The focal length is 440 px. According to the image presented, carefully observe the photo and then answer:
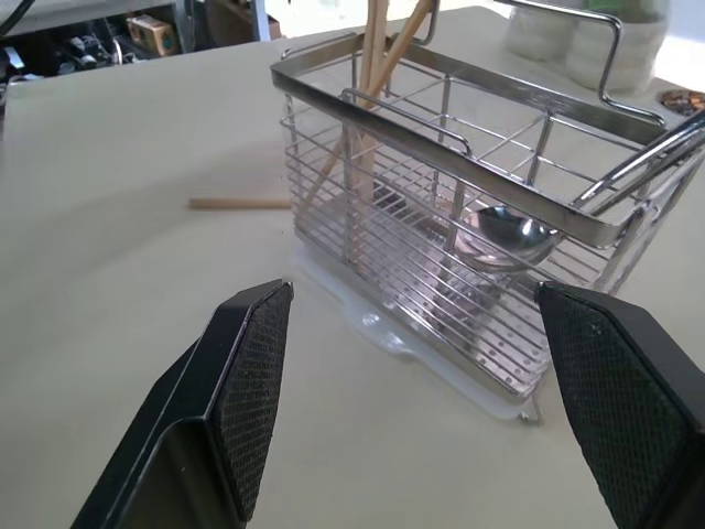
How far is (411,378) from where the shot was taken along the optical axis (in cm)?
25.8

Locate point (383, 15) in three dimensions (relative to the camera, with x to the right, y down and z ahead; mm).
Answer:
(21, -143, 247)

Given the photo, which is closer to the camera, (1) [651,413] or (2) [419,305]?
(1) [651,413]

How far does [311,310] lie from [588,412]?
228 mm

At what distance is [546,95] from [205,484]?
0.231 m

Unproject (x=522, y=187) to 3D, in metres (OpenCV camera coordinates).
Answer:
(0.065, -0.029, 0.159)

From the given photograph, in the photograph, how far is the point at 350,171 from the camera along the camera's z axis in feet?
0.828

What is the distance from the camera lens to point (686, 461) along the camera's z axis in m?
0.058

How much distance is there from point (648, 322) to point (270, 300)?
0.067 m

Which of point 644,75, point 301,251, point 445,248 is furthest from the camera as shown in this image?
point 644,75

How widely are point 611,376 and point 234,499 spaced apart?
0.207 ft

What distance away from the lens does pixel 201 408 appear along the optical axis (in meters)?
0.059

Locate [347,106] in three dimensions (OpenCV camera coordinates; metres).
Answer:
(0.001, -0.078, 0.211)

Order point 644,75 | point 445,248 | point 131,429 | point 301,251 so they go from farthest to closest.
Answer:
point 644,75 > point 301,251 > point 445,248 > point 131,429

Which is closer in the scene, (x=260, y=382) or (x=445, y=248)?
(x=260, y=382)

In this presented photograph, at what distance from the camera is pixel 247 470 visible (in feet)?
0.225

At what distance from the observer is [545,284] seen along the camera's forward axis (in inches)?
3.89

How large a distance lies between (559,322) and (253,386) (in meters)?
0.063

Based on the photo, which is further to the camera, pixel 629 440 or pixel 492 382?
pixel 492 382

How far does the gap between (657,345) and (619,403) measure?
0.011 meters

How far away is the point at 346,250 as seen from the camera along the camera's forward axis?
0.301 metres

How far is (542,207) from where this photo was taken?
157 mm

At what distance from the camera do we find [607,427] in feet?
0.235
